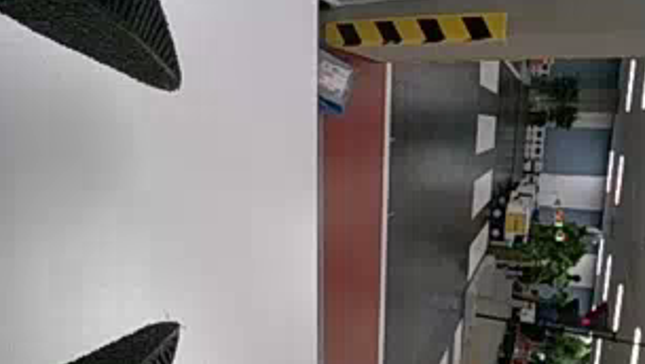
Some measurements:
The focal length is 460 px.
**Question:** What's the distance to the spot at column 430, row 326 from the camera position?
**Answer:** 4.60 metres

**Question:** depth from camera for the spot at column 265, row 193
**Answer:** 0.38 metres

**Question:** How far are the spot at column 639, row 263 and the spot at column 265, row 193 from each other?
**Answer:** 9.51 metres

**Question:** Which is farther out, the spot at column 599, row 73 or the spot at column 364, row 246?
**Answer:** the spot at column 599, row 73

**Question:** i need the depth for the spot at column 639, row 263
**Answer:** 7.75 metres

